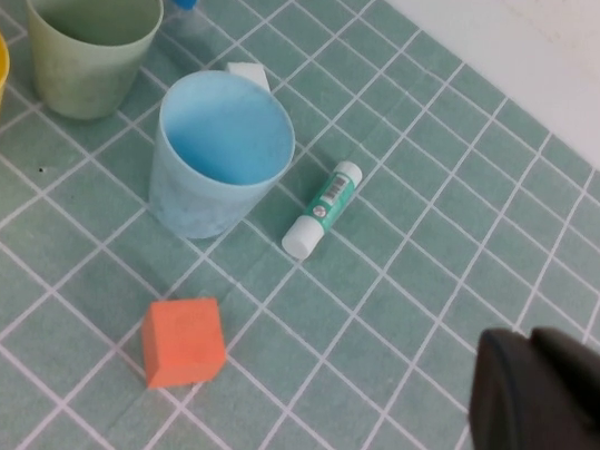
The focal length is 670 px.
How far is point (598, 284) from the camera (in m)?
0.521
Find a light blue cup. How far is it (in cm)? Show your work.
Position in the image: (226, 133)
Edge pixels: (210, 236), (235, 76)
Size in the image = √((235 − 210)² + (236 − 76)²) = 162 px
True size ≈ 9.9 cm
Depth = focal length × true size ÷ size in the image = 670 × 9.9 ÷ 162 = 40.9 cm
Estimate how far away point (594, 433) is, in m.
0.082
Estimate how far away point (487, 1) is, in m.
0.564
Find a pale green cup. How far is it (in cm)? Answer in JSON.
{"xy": [95, 5], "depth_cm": 42.8}
